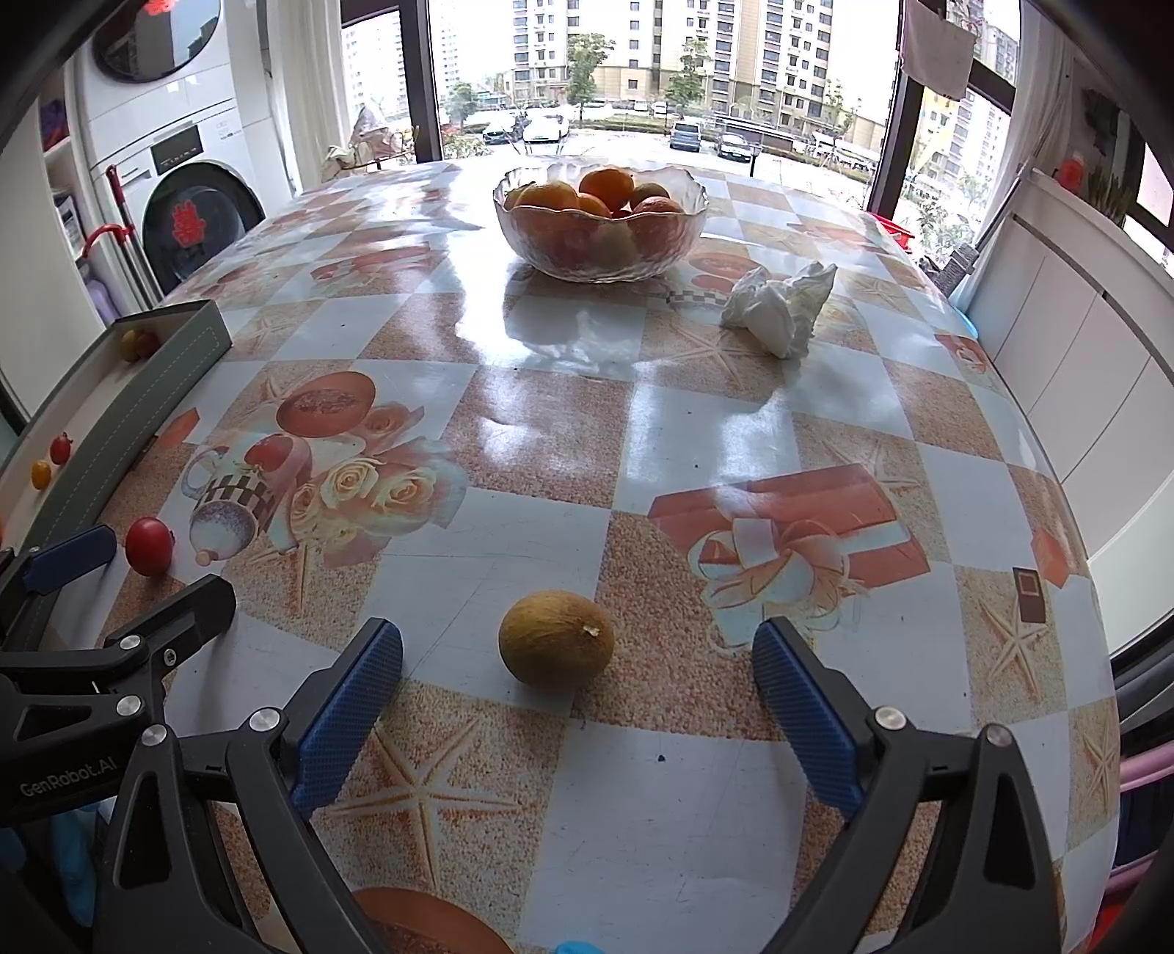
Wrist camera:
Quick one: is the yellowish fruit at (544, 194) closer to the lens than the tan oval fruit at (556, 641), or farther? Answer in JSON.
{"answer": "farther"}

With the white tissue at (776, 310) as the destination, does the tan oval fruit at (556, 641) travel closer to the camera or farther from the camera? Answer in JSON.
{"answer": "farther"}

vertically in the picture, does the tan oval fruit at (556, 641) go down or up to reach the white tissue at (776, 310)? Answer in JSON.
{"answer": "up"}

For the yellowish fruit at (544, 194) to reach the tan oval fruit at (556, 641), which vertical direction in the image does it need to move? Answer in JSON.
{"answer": "down"}

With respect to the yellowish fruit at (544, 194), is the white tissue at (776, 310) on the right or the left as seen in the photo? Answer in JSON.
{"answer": "right"}

